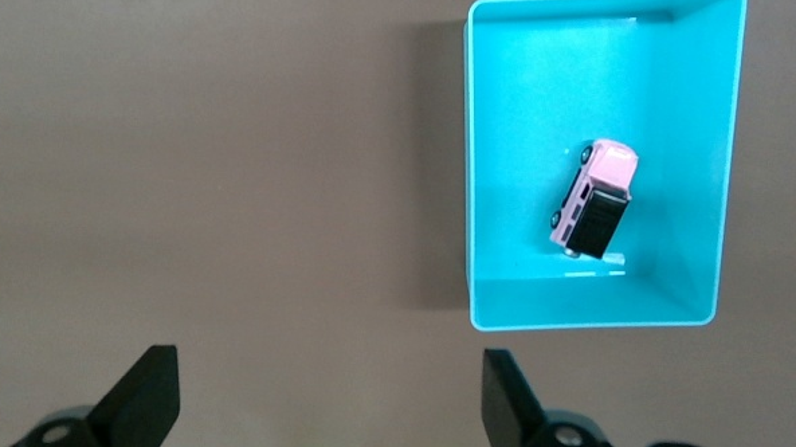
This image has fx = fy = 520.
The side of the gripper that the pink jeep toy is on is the right.
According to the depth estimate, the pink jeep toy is 21.4 inches from the camera.
